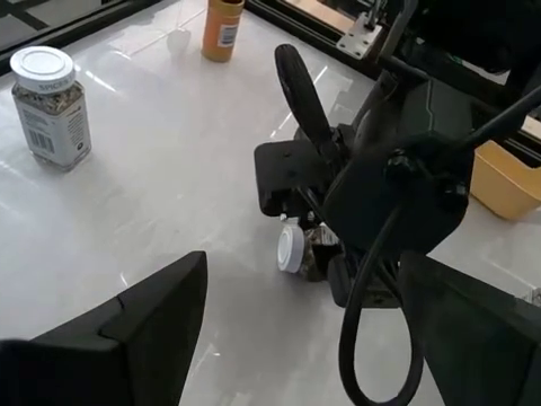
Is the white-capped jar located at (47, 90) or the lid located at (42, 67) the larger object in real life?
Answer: the white-capped jar
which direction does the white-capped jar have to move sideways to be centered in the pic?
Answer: right
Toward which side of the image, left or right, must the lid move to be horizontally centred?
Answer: right
